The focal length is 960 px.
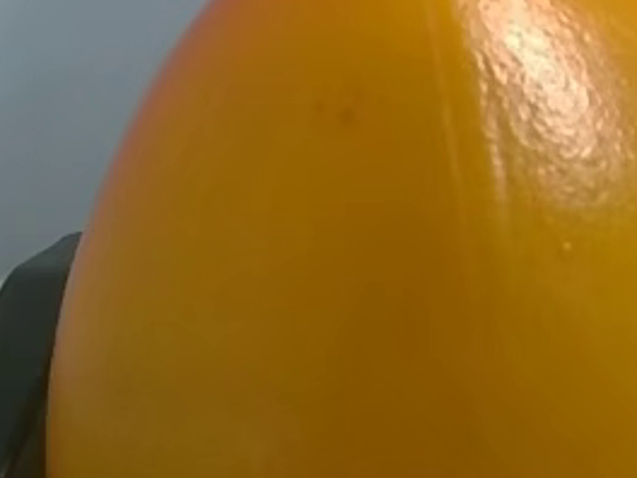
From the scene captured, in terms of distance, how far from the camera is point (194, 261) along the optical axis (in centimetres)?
5.9

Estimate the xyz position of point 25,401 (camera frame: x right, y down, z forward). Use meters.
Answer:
(-0.020, 0.011, 0.069)

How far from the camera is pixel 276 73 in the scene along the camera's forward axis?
59 mm

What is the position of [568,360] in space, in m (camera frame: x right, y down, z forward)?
(0.014, 0.007, 0.053)

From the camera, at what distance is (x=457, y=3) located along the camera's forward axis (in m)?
0.055

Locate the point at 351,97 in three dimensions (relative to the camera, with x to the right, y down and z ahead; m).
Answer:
(0.002, -0.008, 0.056)

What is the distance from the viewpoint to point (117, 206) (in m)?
0.065

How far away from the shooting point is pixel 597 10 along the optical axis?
0.056m

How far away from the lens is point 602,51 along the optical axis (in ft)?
0.182

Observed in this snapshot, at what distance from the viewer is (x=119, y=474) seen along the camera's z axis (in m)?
0.061

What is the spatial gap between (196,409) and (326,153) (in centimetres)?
1.7

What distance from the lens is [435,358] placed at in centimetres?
5.4

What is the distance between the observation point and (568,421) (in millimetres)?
53

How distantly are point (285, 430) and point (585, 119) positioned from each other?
0.99 inches
